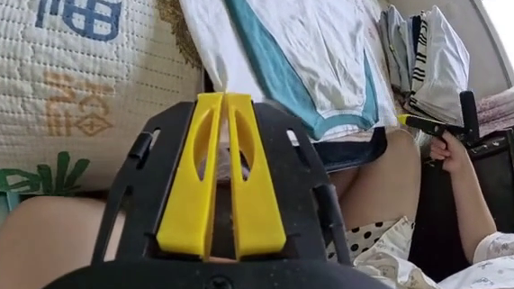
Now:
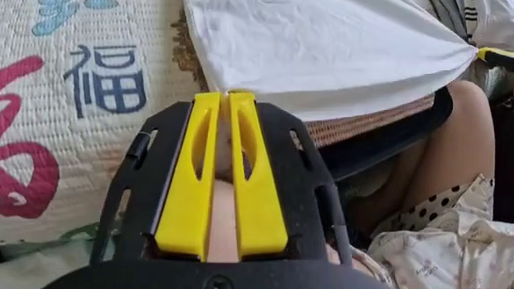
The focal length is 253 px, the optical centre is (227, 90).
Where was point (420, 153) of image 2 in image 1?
[349, 182]
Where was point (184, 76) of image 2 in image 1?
[162, 25]
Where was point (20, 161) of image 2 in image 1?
out of view
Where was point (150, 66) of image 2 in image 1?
[131, 3]
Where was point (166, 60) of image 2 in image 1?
[149, 5]
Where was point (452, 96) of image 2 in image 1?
[387, 138]
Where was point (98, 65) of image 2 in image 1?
out of view
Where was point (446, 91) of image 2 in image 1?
[383, 131]
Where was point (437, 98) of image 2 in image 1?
[374, 135]
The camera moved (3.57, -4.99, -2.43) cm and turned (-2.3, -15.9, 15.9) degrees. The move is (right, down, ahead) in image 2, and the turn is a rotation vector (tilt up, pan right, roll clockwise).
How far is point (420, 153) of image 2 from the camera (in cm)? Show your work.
In image 1: (349, 182)
Lens distortion: too large to triangulate
Depth ≈ 52.1 cm
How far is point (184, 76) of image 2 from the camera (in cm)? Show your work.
In image 1: (162, 25)
Lens distortion: small
Without the rotation = (162, 25) rotated by (2.3, 15.9, -15.9) degrees = (216, 27)
Parallax in y = 27 - 76 = -49 px
Pixels from centre = 27 - 90 = -63 px
Depth = (focal length × move down - pixels from centre × move ahead) / parallax = (253 × (-4.99) - (-63) × (-2.43)) / (-49) = (-1262.47 - 153.09) / (-49) = -1415.56 / (-49) = 28.9 cm
